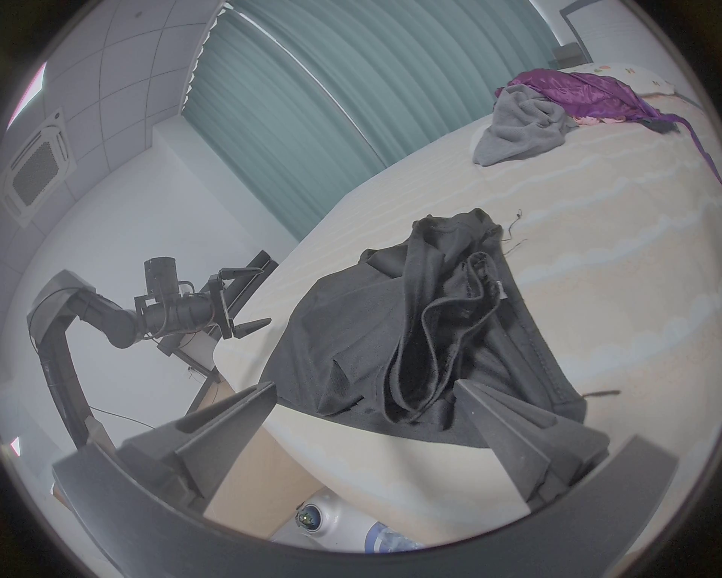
What's the distance to the spot at pixel x=208, y=337 from the camera position? A rough figure will do. -> 1923 mm
Which would the camera see as farther away: the spot at pixel x=451, y=342 or the spot at pixel x=274, y=328? -> the spot at pixel x=274, y=328
Camera distance of the spot at pixel x=380, y=269? A rough figure will do. -> 241 mm
Estimate the distance from the camera to the spot at pixel x=443, y=164. A rough figure will do. -> 469 mm
